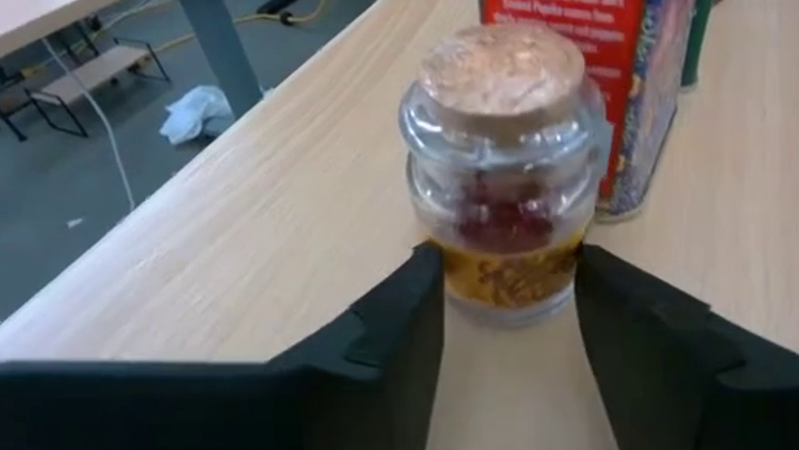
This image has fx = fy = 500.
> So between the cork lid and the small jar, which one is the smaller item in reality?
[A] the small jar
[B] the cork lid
B
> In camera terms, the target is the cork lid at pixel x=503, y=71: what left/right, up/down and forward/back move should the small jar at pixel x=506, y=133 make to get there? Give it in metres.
left: 0.000 m / up: 0.012 m / forward: 0.005 m
